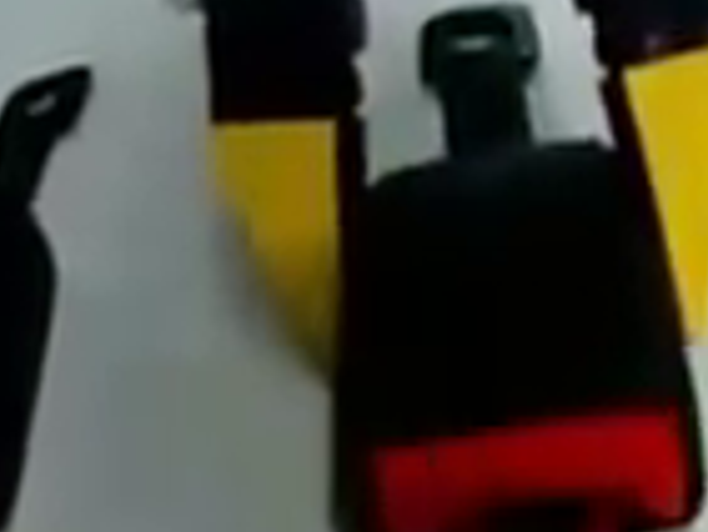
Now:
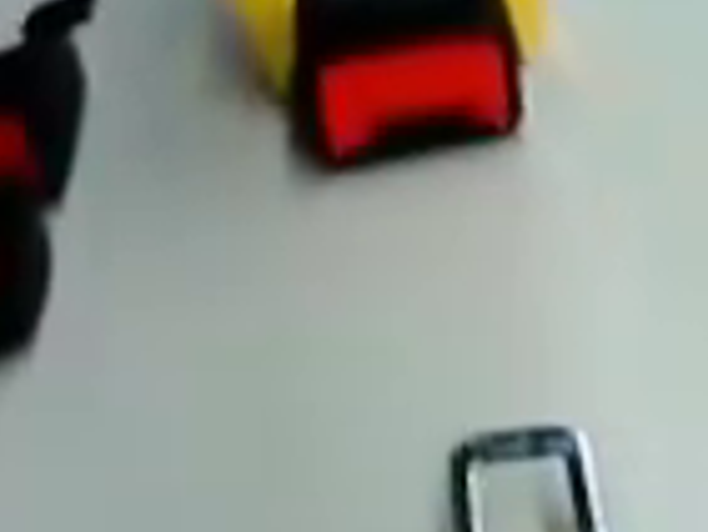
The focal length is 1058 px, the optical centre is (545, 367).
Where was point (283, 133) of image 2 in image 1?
[323, 419]
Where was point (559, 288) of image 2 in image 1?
out of view
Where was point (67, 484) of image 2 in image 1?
out of view
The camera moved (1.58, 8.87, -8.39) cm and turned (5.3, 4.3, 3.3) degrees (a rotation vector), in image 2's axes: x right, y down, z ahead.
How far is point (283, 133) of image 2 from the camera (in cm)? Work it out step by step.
Match in image 1: (323, 419)
Lens distortion: too large to triangulate
Depth ≈ 26.1 cm
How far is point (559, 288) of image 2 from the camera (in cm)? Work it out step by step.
Match in image 1: out of view, so can't triangulate
Depth ≈ 20.5 cm
